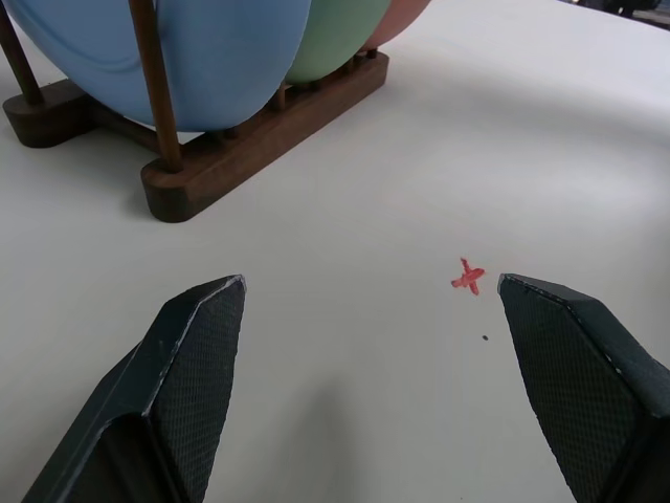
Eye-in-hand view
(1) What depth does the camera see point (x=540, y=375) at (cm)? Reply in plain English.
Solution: Point (x=540, y=375) sits about 8.4 cm away.
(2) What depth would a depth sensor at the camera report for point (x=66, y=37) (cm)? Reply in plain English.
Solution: The camera is 17.3 cm from point (x=66, y=37).
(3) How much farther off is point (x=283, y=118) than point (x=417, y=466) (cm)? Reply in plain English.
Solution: Just about 11.0 cm.
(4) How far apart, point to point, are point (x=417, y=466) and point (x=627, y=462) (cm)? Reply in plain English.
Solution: About 7.0 cm, straight-line.
